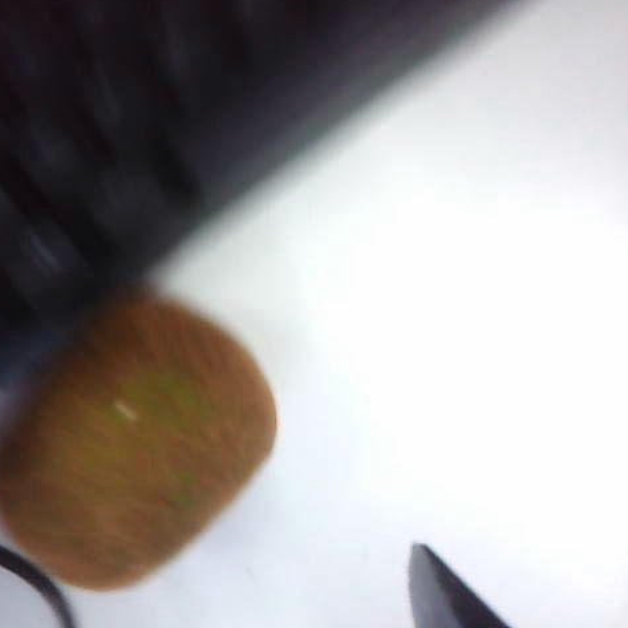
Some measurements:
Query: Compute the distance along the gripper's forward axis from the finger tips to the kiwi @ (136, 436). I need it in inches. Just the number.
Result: 1.3
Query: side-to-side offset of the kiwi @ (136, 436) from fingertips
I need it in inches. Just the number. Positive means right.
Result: -0.4
